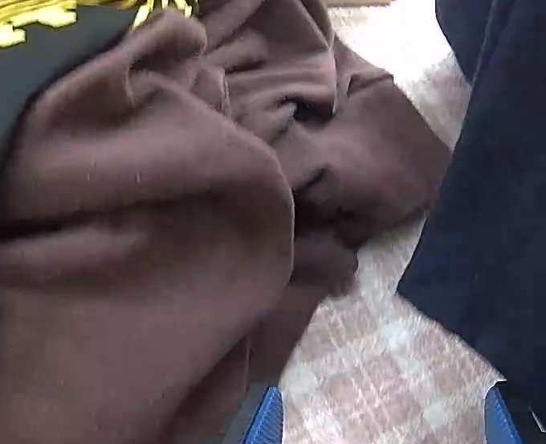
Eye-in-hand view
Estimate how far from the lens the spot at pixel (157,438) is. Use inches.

Approximately 4.9 inches.

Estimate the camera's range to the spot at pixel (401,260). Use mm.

Depth: 210 millimeters.

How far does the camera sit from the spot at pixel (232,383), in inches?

About 5.8 inches.

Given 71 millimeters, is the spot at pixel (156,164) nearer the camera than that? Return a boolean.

False

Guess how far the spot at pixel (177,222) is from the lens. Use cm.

Around 12.5 centimeters.

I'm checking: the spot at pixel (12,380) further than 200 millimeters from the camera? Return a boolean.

False

